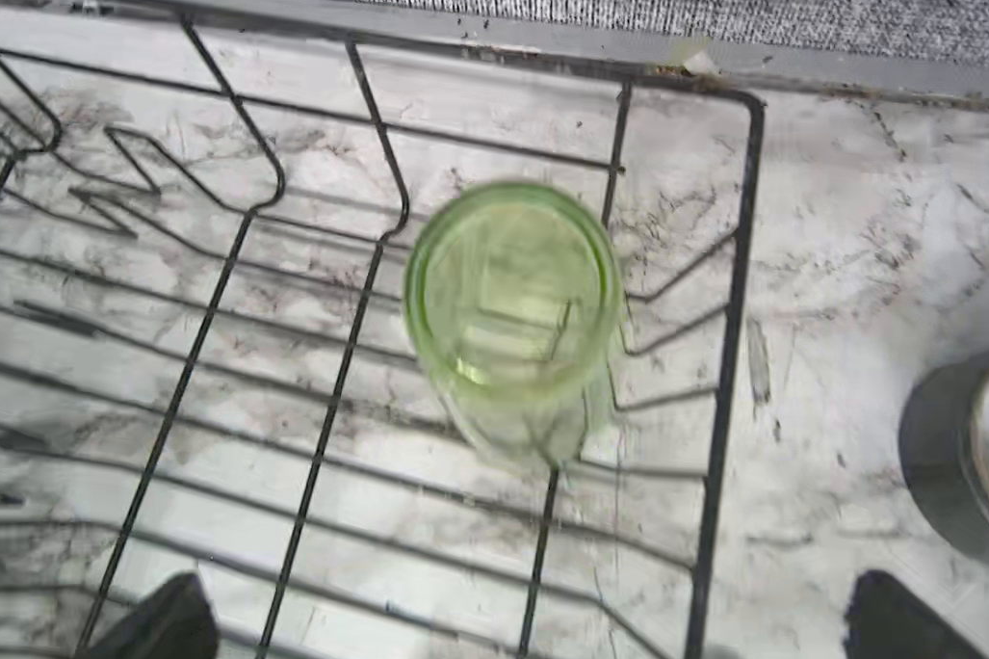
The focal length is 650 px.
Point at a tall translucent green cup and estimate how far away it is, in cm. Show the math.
Position in the image: (512, 300)
Edges: (404, 321), (622, 330)
Size in the image = √((622 − 404)² + (330 − 321)²) = 218 px
Real size ≈ 5.8 cm
Depth = focal length × real size / size in the image = 650 × 5.8 / 218 = 17.3 cm
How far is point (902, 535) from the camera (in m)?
0.29
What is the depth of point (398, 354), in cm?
33.7
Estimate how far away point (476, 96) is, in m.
0.38
